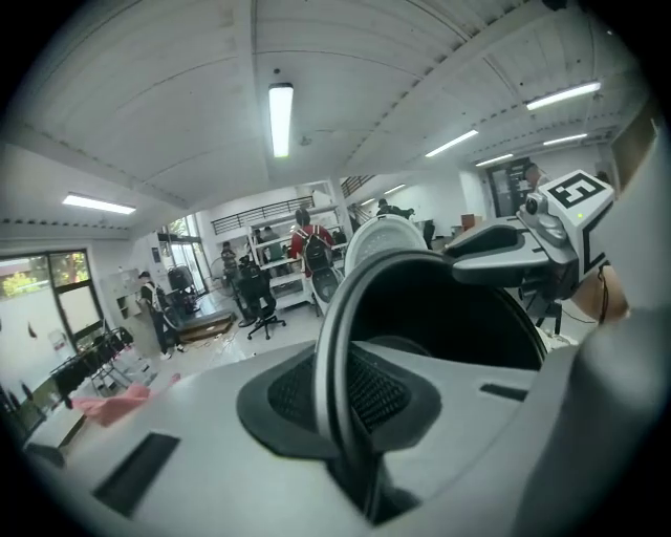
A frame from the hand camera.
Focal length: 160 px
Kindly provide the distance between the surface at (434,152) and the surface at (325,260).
3.14 m
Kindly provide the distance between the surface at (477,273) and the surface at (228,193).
3.77 m
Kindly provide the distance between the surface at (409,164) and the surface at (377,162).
1.06 m
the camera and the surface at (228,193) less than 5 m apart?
Yep
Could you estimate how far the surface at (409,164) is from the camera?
3.72 m
